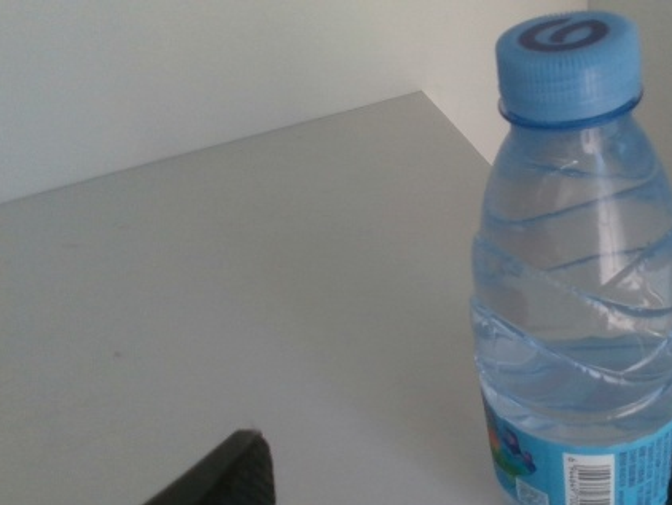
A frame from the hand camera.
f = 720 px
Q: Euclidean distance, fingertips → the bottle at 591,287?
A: 7.2 cm
